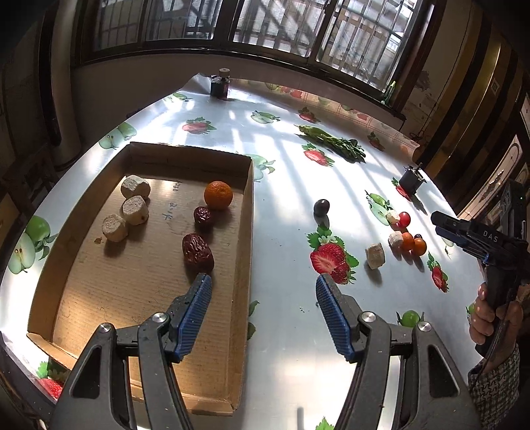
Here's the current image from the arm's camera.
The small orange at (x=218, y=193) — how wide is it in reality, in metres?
roughly 0.034 m

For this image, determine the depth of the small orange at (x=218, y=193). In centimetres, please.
roughly 22.9 cm

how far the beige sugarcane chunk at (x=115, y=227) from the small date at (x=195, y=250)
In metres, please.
roughly 0.095 m

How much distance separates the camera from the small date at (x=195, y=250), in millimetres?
roughly 181 mm

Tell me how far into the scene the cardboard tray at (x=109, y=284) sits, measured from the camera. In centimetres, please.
roughly 15.3 cm

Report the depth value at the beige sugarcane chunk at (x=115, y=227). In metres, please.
roughly 0.171 m

